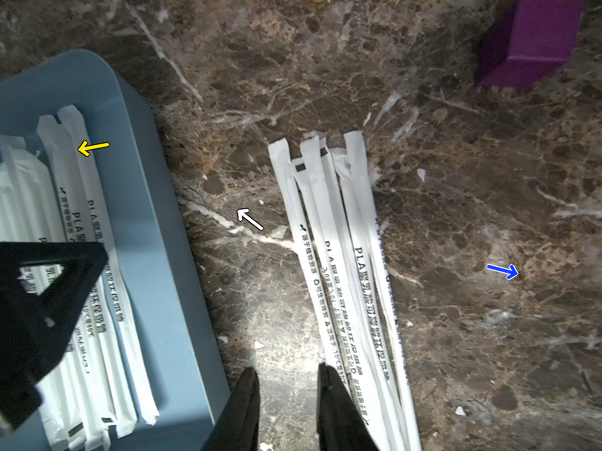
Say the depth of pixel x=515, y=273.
Around 0.174 metres.
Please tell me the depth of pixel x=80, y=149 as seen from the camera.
Around 0.186 metres.
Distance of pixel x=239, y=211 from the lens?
Around 0.185 metres.
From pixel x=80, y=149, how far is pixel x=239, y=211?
Around 0.132 metres.
